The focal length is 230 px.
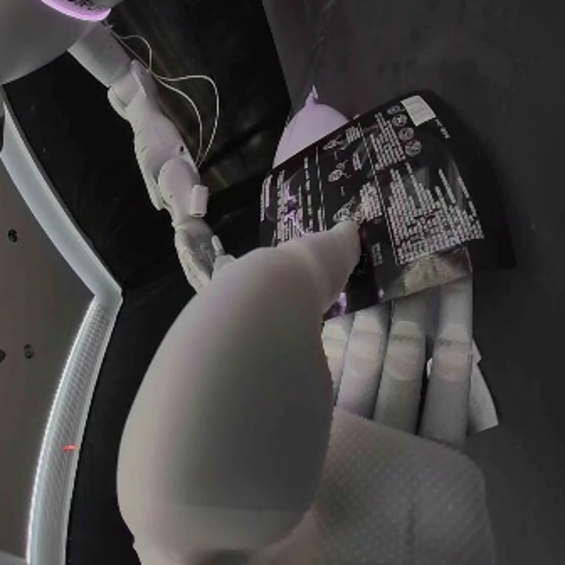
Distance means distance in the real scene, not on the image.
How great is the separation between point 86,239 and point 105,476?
50.68 inches

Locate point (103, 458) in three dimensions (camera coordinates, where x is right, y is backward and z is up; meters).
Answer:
(-0.916, -0.811, -0.703)

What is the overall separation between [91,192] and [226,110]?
0.99 metres

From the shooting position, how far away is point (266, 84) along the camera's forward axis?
3.630 feet

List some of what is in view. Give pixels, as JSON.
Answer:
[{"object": "packet", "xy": [377, 200]}]

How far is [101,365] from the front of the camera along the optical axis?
3.885 feet

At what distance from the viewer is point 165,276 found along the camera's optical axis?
57.84 inches

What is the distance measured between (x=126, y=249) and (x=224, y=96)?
3.570ft

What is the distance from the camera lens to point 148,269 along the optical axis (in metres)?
1.53

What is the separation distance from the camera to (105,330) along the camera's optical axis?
1.30 m

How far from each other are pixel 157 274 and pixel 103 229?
1.605 ft

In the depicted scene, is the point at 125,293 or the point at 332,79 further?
the point at 125,293

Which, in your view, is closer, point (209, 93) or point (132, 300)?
point (209, 93)

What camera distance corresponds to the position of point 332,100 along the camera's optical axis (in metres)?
0.38

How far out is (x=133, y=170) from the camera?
1179mm

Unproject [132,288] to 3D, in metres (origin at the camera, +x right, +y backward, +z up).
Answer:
(-1.185, -1.571, -0.027)

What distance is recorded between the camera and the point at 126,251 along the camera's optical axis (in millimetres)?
1455

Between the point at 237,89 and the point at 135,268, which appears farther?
the point at 135,268
